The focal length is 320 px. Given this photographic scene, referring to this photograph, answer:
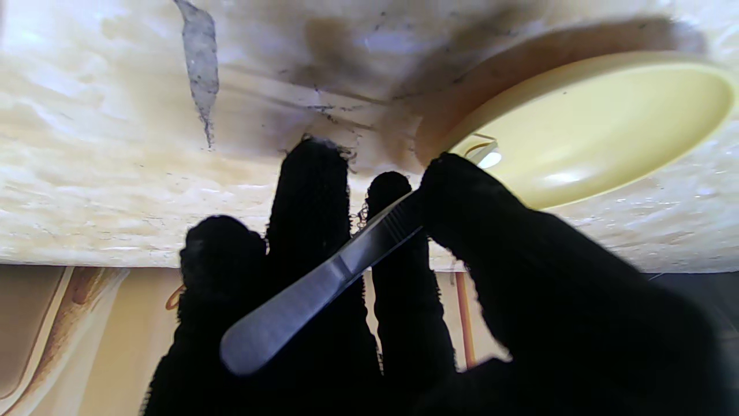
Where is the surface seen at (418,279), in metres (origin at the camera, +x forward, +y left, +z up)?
(0.110, -0.022, -0.025)

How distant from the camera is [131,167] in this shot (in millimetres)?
145

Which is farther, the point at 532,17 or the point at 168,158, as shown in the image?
the point at 168,158

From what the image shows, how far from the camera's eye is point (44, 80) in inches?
3.77

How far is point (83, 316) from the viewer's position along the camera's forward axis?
0.269 metres

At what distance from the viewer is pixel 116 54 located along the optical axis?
0.293 feet

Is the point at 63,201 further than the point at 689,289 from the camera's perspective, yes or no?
No

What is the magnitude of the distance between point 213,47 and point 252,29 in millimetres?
13

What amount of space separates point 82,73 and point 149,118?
24 mm

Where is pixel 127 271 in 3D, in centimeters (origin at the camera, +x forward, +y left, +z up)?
(30.0, 21.8, -6.3)

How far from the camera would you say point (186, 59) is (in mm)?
93

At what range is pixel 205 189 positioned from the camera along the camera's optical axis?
16.9 centimetres

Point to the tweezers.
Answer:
[324, 282]

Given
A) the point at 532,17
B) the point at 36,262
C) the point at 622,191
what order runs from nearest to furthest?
the point at 532,17, the point at 622,191, the point at 36,262

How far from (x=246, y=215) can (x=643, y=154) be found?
0.205 meters

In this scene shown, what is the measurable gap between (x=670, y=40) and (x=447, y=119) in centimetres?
7.0

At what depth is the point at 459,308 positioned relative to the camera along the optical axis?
0.402m

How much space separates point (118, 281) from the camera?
293mm
